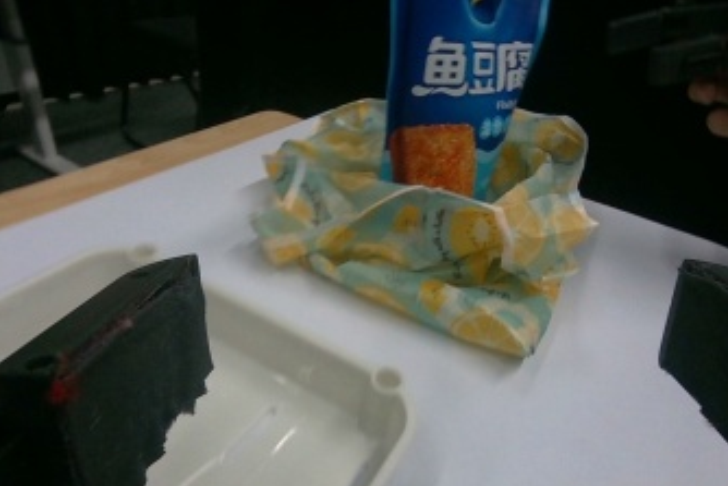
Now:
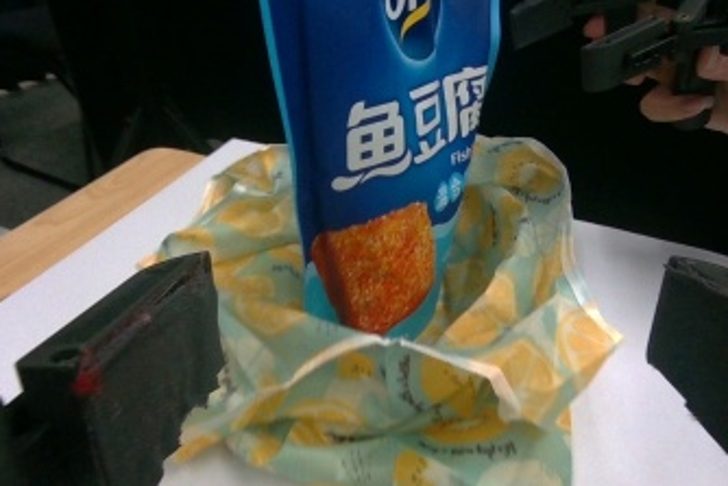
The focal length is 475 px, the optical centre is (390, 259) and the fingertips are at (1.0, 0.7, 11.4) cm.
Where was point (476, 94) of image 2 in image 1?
[521, 62]
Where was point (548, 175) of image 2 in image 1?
[572, 141]
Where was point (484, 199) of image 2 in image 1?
[521, 154]
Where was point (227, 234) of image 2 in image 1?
[326, 152]
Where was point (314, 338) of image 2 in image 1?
[381, 190]
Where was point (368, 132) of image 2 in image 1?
[440, 59]
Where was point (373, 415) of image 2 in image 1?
[412, 257]
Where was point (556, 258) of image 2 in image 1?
[565, 187]
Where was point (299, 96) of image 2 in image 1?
[404, 23]
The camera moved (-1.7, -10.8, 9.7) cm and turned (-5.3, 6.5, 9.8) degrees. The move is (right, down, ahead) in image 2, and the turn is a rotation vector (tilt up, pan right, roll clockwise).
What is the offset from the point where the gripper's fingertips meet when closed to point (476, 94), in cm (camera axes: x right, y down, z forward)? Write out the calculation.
Same point in image 1: (521, 62)
Lens distortion: small
Corrected for the turn = (521, 62) rotated by (5.3, -6.5, -9.8) degrees = (430, -2)
Parallax in y = -2 - 94 = -96 px
Pixels from centre = -2 - 259 = -261 px
Depth = (focal length * move down - pixels from centre * move ahead) / parallax = (475 * (-10.8) - (-261) * 9.7) / (-96) = (-5130 - (-2531.7)) / (-96) = -2598.3 / (-96) = 27.1 cm
Right of the camera = (x - centre x) * depth / focal length = (476 - 390) * 27.1 / 475 = 4.9 cm
Down from the camera = (y - centre y) * depth / focal length = (94 - 259) * 27.1 / 475 = -9.4 cm
Offset = (right, down, depth) - fingertips = (4.9, -9.4, 27.1) - (1.0, 0.7, 11.4) = (3.9, -10.1, 15.7) cm
Between the fingers? no
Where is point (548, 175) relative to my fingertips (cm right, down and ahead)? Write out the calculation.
Same point in image 1: (572, 141)
Lens distortion: small
Corrected for the turn = (572, 141) rotated by (5.3, -6.5, -9.8) degrees = (491, 73)
Parallax in y = 73 - 175 = -102 px
Pixels from centre = 73 - 259 = -186 px
Depth = (focal length * move down - pixels from centre * move ahead) / parallax = (475 * (-10.8) - (-186) * 9.7) / (-102) = (-5130 - (-1804.2)) / (-102) = -3325.8 / (-102) = 32.6 cm
Right of the camera = (x - centre x) * depth / focal length = (548 - 390) * 32.6 / 475 = 10.8 cm
Down from the camera = (y - centre y) * depth / focal length = (175 - 259) * 32.6 / 475 = -5.8 cm
Offset = (right, down, depth) - fingertips = (10.8, -5.8, 32.6) - (1.0, 0.7, 11.4) = (9.8, -6.5, 21.2) cm
Between the fingers? no
